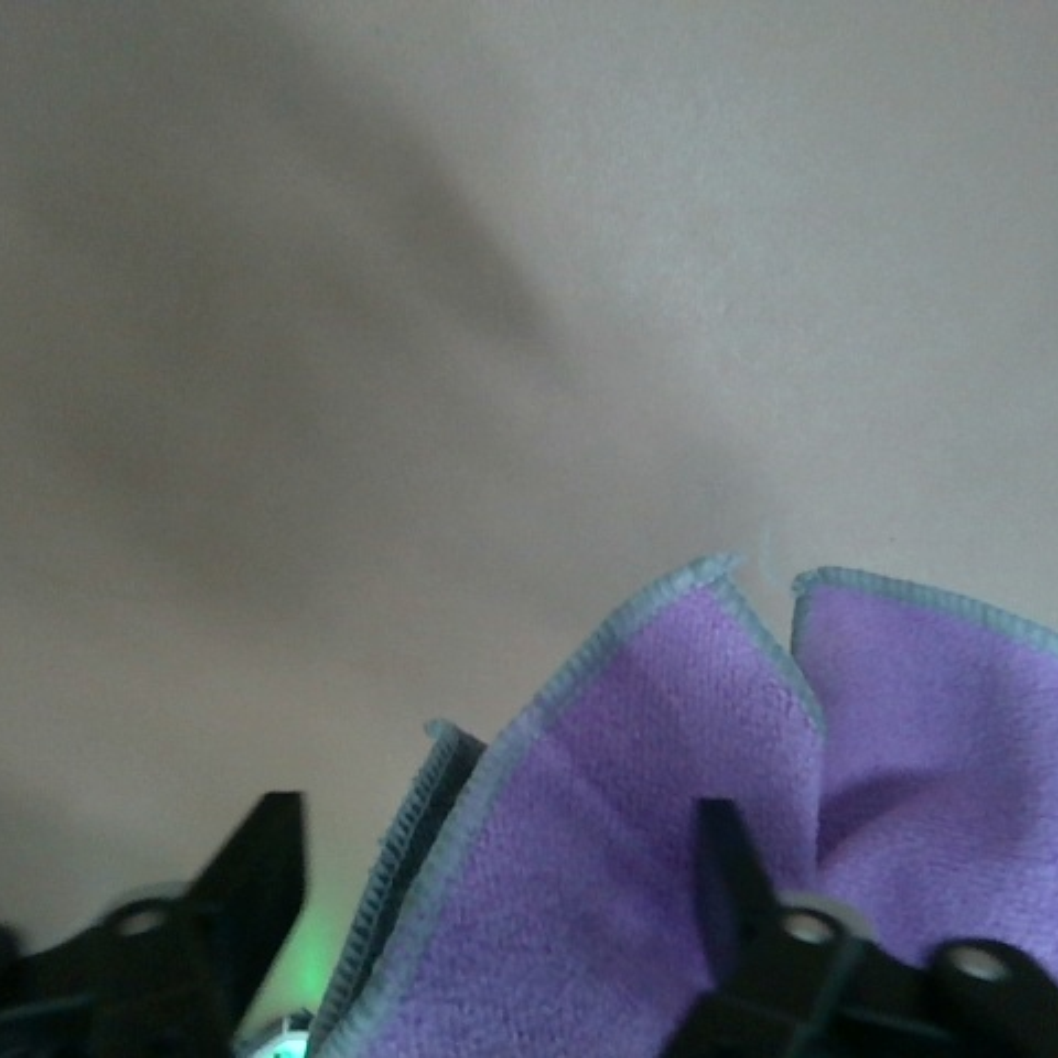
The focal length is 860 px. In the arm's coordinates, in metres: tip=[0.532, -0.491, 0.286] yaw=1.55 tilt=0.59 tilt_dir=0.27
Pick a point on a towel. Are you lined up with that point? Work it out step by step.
Towel: at (922, 765)
Spot straight below the gripper: (407, 302)
Error right in the picture: about 0.085 m
Error up in the picture: about 0.011 m (measured parallel to the ground, though from here the point appears below the landing spot)
Picture right, in the arm's axes = (cos(yaw), sin(yaw)) = (cos(1.55), sin(1.55)) = (0.021, 1.000)
Picture up, in the arm's axes = (-sin(yaw), cos(yaw)) = (-1.000, 0.021)
Move = error right * picture right + error up * picture up = 0.085 * (0.021, 1.000) + 0.011 * (-1.000, 0.021) = (-0.009, 0.085) m
New position = tip + move = (0.532, -0.491) + (-0.009, 0.085) = (0.523, -0.406) m
Distance to move = sqrt((-0.009)^2 + 0.085^2) = 0.085 m
Lined up (within 0.02 m)? 0.085 >= 0.02, so no
